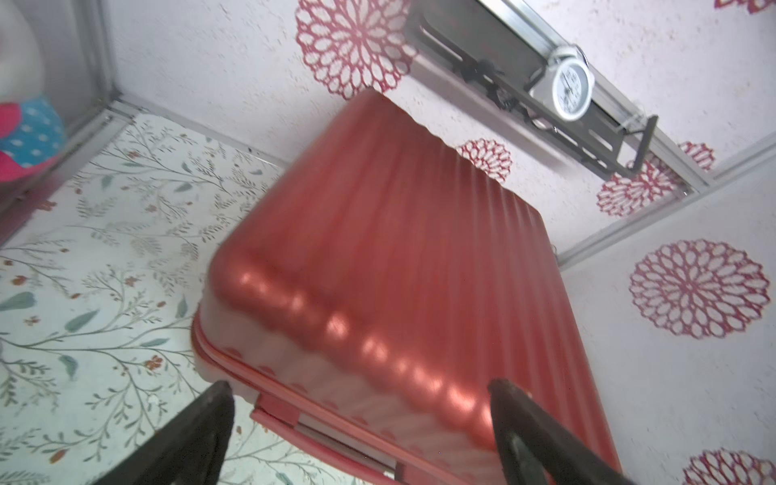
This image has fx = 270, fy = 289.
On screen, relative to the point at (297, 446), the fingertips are higher.
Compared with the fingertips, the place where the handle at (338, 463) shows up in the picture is lower.
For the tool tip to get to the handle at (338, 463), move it 0.034 m left, 0.254 m down and 0.101 m forward.
